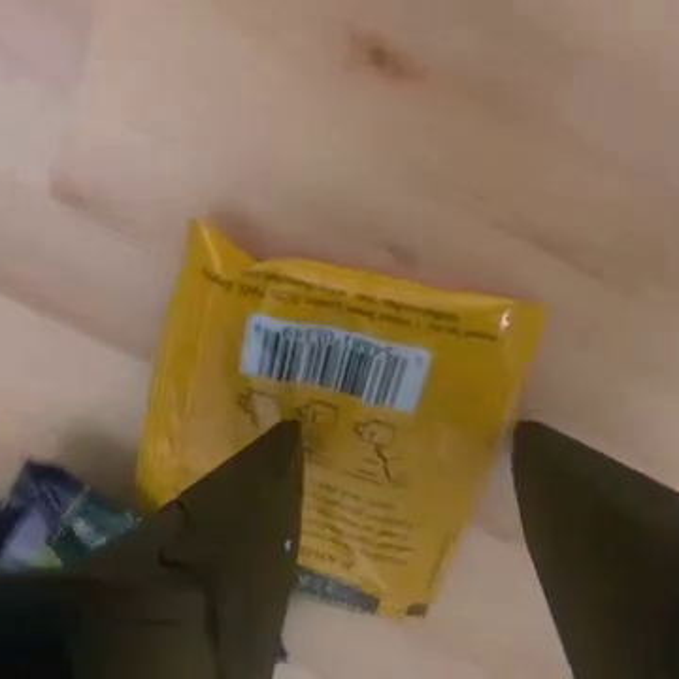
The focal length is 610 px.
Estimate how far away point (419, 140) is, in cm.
9.7
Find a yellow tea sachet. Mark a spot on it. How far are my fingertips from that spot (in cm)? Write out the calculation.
Where the fingertips would meet: at (416, 447), depth ≈ 10.9 cm
Yellow tea sachet: at (336, 425), depth ≈ 11.0 cm
Forward = object depth − fingertip depth = 11.0 − 10.9 = 0.1 cm
Right of the fingertips ≈ -1.4 cm
Down from the fingertips ≈ -0.4 cm
Straight-line distance = √(forward² + right² + down²) = √(0.1² + (-1.4)² + (-0.4)²) = 1.5 cm
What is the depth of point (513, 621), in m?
0.130
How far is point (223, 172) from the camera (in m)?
0.103
